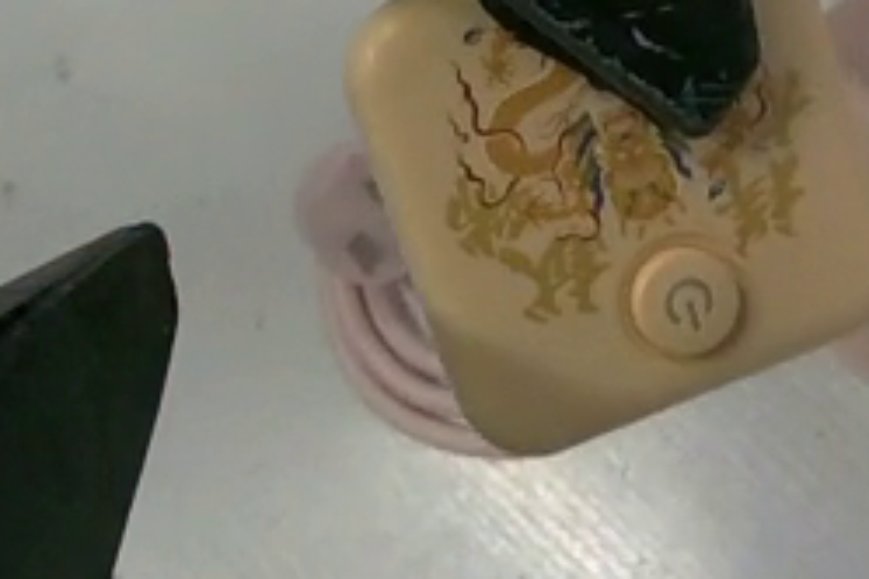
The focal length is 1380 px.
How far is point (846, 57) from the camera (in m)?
0.32
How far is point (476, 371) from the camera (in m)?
0.15
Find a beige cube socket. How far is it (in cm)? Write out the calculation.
Pixel: (608, 270)
Edges: (404, 250), (850, 97)
Span in the image = √((850 − 404)² + (250 − 97)²) = 472 px
True span ≈ 5.5 cm
Distance = focal length × true span / span in the image = 1380 × 5.5 / 472 = 16.1 cm
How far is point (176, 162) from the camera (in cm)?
40.8
